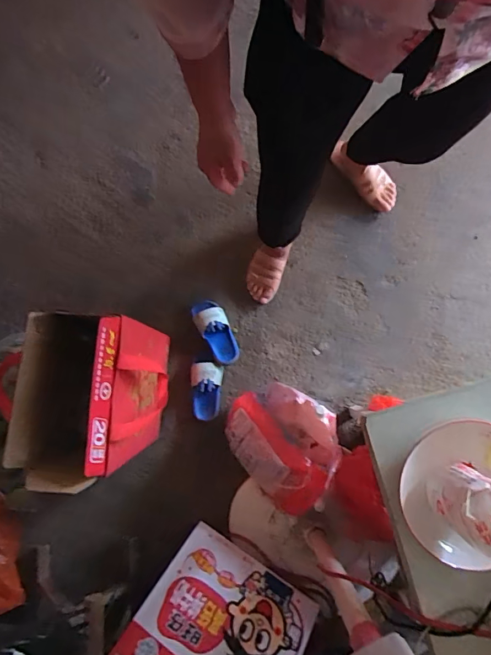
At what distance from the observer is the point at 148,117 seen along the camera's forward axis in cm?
121.9

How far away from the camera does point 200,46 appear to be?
399mm

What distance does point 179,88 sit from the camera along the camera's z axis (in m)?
1.231

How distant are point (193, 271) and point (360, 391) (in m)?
0.577

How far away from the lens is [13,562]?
101.2 centimetres

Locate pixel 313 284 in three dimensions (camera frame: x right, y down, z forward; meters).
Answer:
(0.190, -0.121, 1.151)

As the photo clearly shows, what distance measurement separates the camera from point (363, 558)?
102.1 centimetres

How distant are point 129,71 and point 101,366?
101.7 centimetres

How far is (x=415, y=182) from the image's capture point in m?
1.184

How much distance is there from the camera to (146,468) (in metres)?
1.108

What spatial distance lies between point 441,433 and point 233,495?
25.06 inches

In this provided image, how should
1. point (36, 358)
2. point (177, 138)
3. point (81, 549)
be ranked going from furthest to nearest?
point (177, 138) > point (81, 549) > point (36, 358)

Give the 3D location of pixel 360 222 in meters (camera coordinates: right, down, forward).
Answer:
(0.324, -0.297, 1.165)

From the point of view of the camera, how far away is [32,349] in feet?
2.216

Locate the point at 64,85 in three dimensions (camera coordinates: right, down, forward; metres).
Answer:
(-0.563, -0.753, 1.264)

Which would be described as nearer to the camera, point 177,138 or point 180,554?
point 180,554

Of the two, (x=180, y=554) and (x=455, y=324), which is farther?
(x=455, y=324)

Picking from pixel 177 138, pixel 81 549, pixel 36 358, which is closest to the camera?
pixel 36 358

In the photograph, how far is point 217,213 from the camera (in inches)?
46.59

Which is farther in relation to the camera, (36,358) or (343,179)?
(343,179)

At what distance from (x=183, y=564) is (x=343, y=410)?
550 mm

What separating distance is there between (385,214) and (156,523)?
1.042 meters

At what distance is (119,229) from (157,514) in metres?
0.793
